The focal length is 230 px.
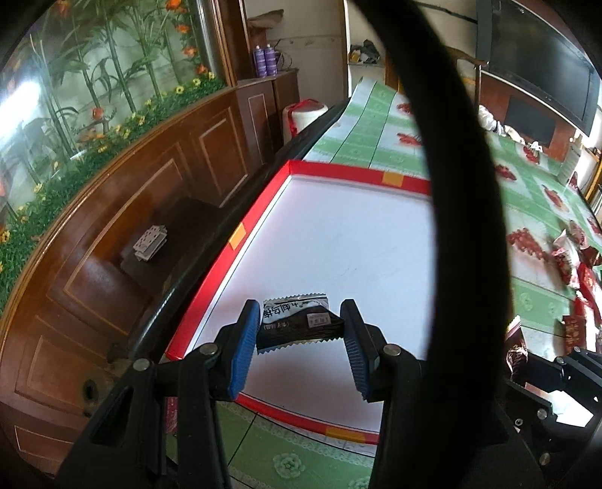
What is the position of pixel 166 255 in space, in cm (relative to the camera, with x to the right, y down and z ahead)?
(-40.9, 2.1, 63.2)

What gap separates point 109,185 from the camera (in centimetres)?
56.2

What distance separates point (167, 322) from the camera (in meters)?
0.187

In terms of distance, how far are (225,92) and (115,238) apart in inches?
34.75

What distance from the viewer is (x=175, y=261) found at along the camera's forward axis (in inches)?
24.15

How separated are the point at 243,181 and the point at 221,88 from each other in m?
0.592

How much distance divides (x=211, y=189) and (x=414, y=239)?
108.5 cm

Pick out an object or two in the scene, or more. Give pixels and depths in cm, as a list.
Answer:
- white floor (339, 241): 22.5 cm
- wooden cabinet (150, 195): 75.4 cm

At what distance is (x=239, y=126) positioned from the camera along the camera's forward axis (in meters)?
1.181

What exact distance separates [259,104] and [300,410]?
143.4cm

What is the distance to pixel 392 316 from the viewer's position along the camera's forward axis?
0.170 metres

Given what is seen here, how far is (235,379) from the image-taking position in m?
0.068

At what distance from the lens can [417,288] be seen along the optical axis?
183 mm

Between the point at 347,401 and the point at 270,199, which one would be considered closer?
the point at 347,401

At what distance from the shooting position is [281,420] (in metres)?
0.110

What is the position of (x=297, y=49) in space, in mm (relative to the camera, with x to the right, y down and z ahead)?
(-13, -1394, 1174)

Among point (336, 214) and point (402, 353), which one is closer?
point (402, 353)

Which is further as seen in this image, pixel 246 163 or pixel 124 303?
pixel 246 163
